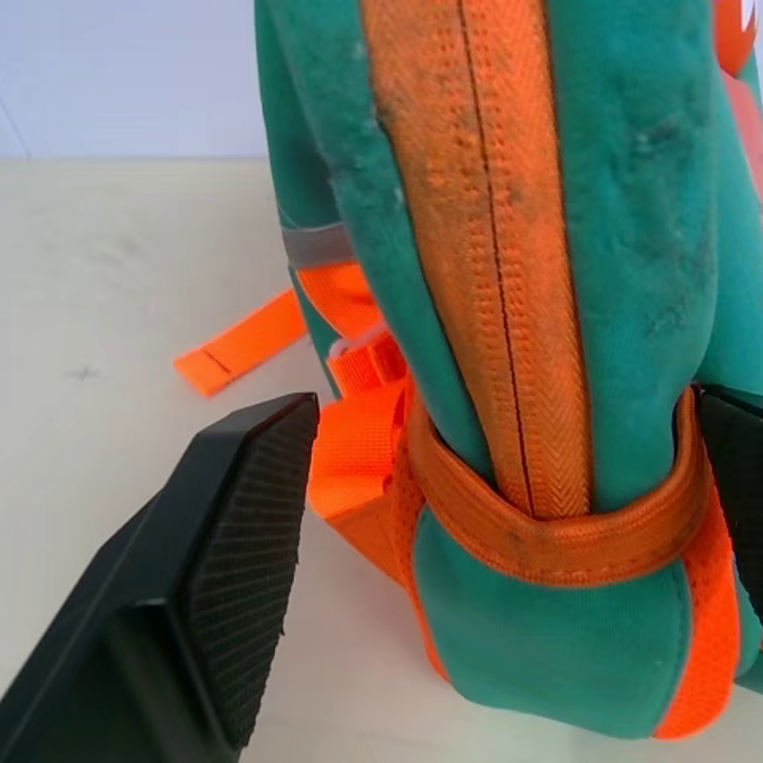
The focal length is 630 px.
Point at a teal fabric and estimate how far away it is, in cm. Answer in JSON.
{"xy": [590, 658], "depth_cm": 10.2}
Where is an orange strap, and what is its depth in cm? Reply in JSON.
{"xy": [223, 369], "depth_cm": 29.3}
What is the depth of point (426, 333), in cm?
7.7
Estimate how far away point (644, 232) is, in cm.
6.8
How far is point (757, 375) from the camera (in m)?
0.099
